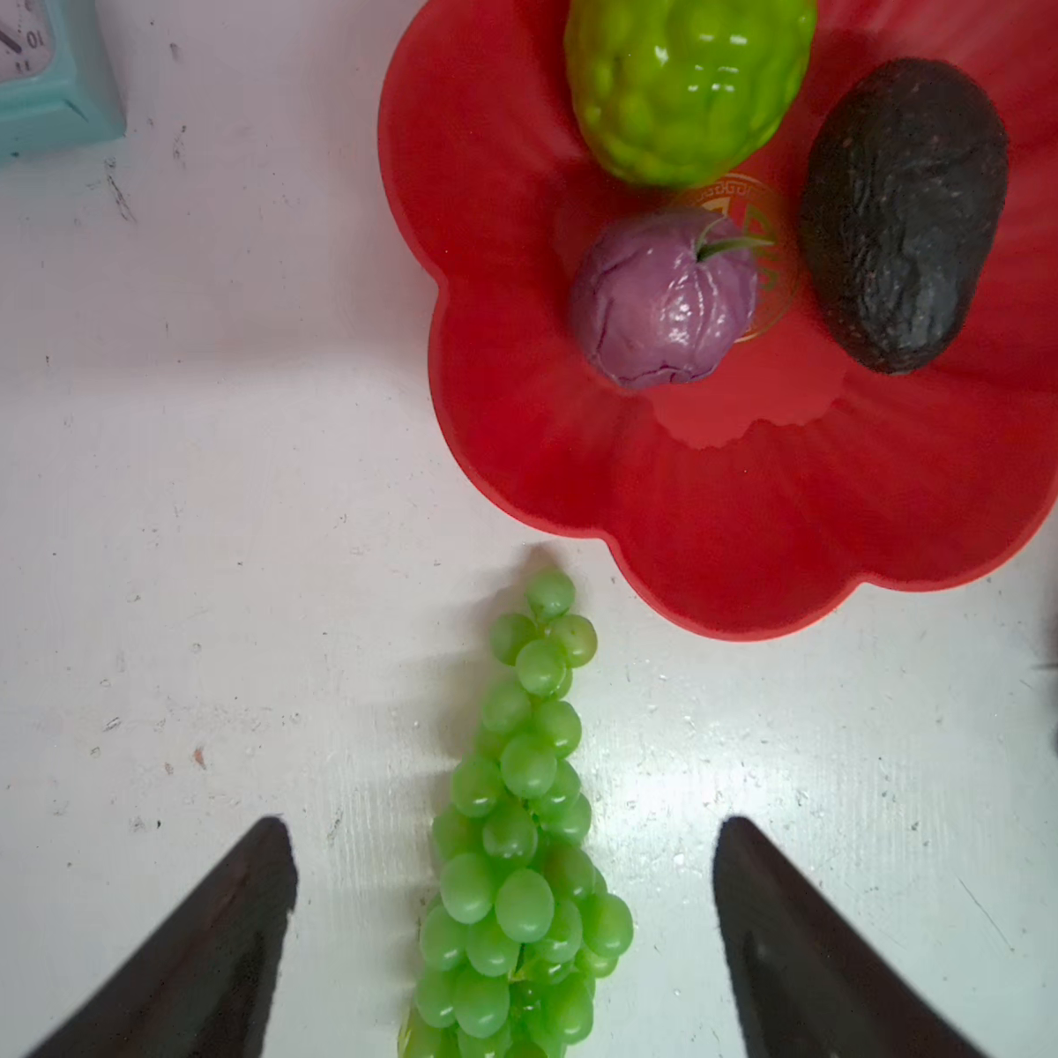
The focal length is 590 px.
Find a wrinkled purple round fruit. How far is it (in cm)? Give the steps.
Location: (670, 280)
Endpoints: (593, 246), (733, 342)
Apparent size = √((733 − 593)² + (342 − 246)²) = 170 px
True size ≈ 5.2 cm
Distance from the camera = focal length × true size / apparent size = 590 × 5.2 / 170 = 18.0 cm
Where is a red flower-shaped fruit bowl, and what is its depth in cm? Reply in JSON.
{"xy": [776, 482], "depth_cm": 22.6}
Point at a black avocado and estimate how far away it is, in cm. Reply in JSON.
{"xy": [905, 189], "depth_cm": 18.3}
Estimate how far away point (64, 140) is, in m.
0.208
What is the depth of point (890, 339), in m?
0.200
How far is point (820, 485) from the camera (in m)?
0.225
